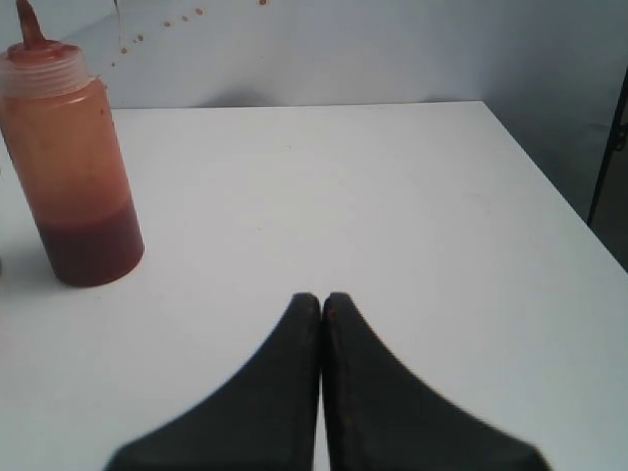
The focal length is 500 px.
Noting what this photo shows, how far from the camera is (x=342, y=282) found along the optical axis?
15.65 inches

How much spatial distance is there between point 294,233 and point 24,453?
0.25m

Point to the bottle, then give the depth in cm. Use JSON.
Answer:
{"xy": [75, 163], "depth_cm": 35.3}

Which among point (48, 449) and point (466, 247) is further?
point (466, 247)

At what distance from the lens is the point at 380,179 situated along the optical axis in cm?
53.1

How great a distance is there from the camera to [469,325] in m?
0.36

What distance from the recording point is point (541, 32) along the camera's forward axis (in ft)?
2.13

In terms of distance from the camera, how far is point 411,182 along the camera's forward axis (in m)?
0.53

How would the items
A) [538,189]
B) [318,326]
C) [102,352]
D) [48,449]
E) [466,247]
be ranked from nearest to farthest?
1. [318,326]
2. [48,449]
3. [102,352]
4. [466,247]
5. [538,189]

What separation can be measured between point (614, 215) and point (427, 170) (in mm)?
414

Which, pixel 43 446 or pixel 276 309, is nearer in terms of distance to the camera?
pixel 43 446

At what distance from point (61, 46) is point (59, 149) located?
0.225ft

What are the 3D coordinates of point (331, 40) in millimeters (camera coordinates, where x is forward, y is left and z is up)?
(649, -23, 255)

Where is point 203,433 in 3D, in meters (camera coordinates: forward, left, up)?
(0.061, 0.013, -0.023)

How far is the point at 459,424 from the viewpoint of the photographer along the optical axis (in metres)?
0.06

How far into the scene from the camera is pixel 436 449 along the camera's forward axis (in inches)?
2.22

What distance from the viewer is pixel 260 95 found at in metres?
0.69

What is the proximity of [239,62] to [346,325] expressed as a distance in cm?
62.5
